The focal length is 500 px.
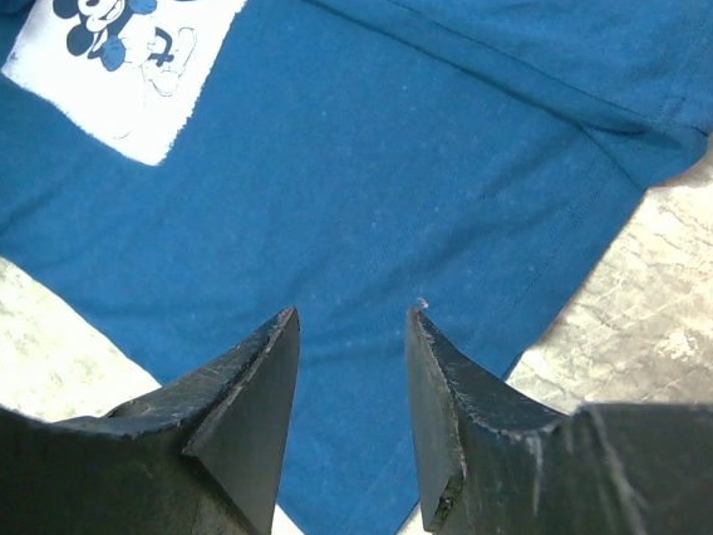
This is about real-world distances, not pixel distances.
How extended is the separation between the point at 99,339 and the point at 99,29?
22.7 centimetres

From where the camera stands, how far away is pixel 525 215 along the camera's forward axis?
0.252 meters

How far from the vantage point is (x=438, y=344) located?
0.112 m

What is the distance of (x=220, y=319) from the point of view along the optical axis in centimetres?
32.0

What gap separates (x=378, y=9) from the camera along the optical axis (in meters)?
0.270

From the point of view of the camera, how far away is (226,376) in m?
0.093

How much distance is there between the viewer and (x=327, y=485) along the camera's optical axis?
0.293 m

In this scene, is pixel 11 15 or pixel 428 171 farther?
pixel 11 15

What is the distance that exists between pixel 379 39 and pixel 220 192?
13.7 cm

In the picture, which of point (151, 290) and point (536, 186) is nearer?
point (536, 186)

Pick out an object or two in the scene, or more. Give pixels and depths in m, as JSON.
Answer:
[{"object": "hem", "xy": [565, 263], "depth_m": 0.246}]

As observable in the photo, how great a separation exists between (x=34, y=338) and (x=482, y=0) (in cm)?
39.3

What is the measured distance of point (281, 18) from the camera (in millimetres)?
305

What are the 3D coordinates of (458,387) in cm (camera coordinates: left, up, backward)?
(-1.8, -2.1, -8.7)

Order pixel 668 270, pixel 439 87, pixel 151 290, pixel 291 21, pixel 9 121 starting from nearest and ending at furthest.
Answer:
pixel 668 270
pixel 439 87
pixel 291 21
pixel 151 290
pixel 9 121

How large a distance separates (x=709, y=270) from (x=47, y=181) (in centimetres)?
43.2

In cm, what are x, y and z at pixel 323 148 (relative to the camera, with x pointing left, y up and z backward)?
(2.0, 7.1, -29.5)

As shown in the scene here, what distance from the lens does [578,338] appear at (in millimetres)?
247
